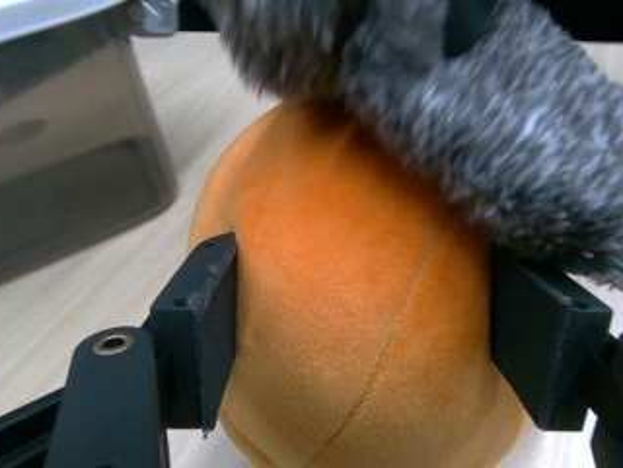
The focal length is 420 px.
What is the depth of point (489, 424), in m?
0.090
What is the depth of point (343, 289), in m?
0.078
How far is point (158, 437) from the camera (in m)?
0.049
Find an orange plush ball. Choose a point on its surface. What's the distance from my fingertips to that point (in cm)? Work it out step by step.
Where the fingertips would meet: pixel (357, 262), depth ≈ 11.4 cm
Orange plush ball: pixel (347, 293), depth ≈ 7.8 cm
Ahead = object depth − fingertip depth = 7.8 − 11.4 = -3.6 cm
Right of the fingertips ≈ -0.5 cm
Down from the fingertips ≈ 0.3 cm
Total distance = √(ahead² + right² + down²) = √((-3.6)² + (-0.5)² + 0.3²) = 3.6 cm
